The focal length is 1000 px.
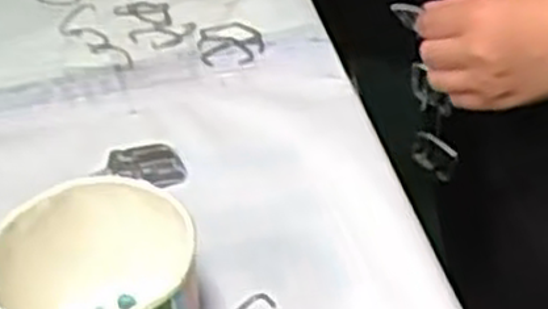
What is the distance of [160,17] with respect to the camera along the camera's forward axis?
72.3 centimetres

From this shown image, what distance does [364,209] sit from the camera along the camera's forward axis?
559 mm

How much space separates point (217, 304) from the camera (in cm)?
51.2

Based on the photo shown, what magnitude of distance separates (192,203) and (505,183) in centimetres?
21.8

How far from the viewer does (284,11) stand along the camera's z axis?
0.709 meters

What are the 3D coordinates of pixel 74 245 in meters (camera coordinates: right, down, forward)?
(-0.095, 0.043, 0.487)

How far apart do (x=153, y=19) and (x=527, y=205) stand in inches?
11.49

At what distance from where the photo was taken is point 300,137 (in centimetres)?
60.6

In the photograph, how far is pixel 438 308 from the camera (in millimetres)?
496

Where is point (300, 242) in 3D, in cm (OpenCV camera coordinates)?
(1.4, 4.8, 54.6)

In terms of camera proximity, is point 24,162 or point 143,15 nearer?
point 24,162

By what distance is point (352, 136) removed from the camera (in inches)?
23.68

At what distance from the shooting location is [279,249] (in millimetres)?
540

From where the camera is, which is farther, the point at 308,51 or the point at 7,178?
the point at 308,51

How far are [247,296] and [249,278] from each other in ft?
0.043

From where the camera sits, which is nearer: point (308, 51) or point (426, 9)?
point (426, 9)

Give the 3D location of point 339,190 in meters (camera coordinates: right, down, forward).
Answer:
(0.038, 0.020, 0.573)

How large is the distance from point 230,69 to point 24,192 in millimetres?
158

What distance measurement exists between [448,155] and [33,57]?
294mm

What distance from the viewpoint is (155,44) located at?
0.698 metres

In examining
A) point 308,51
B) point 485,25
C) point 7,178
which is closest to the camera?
point 485,25

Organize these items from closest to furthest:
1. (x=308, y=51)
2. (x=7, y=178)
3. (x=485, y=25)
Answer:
(x=485, y=25)
(x=7, y=178)
(x=308, y=51)

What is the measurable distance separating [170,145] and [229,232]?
0.085 meters
